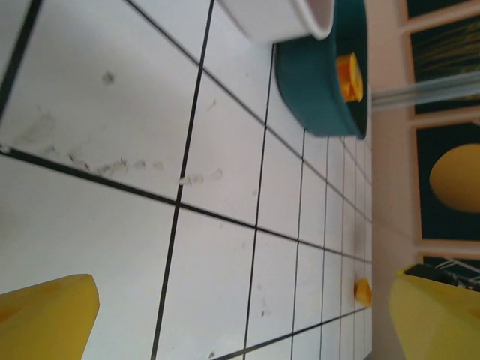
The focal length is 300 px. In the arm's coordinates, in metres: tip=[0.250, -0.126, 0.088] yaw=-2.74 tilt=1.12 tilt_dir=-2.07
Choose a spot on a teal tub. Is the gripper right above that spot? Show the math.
Teal tub: pixel (315, 82)
Spot straight below the gripper: (92, 267)
Gap right in the picture ≈ 0.188 m
Gap up in the picture ≈ 0.154 m
Picture right, in the arm's axes = (cos(yaw), sin(yaw)) = (cos(-2.74), sin(-2.74)) = (-0.920, -0.391)
Picture up, in the arm's axes = (-sin(yaw), cos(yaw)) = (0.391, -0.920)
Move = gap right × picture right + gap up × picture up = 0.188 × (-0.920, -0.391) + 0.154 × (0.391, -0.920) = (-0.113, -0.215) m
New position = tip + move = (0.250, -0.126) + (-0.113, -0.215) = (0.137, -0.341) m
Length of the move = √((-0.113)² + (-0.215)²) = 0.243 m
Lined up (within 0.02 m)? 0.243 ≥ 0.02, so no
